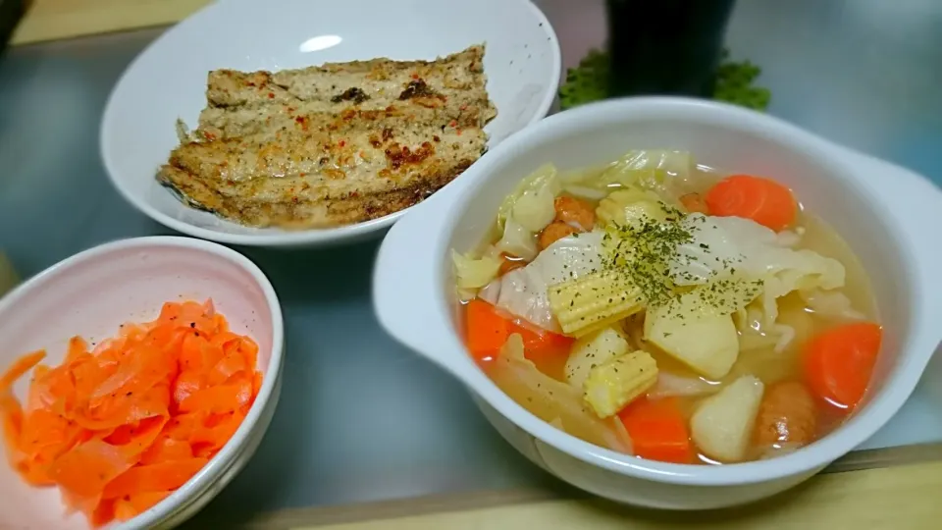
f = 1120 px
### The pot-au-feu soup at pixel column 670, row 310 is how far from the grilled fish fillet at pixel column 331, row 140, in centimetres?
About 17.2 cm

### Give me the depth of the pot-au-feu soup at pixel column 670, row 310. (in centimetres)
About 36.1 cm

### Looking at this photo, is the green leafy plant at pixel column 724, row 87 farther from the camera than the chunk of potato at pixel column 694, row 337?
Yep

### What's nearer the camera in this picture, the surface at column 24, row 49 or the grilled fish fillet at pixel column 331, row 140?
The grilled fish fillet at pixel column 331, row 140

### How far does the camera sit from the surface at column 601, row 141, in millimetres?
About 406 mm

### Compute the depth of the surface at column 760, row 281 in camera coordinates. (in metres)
About 0.372 m

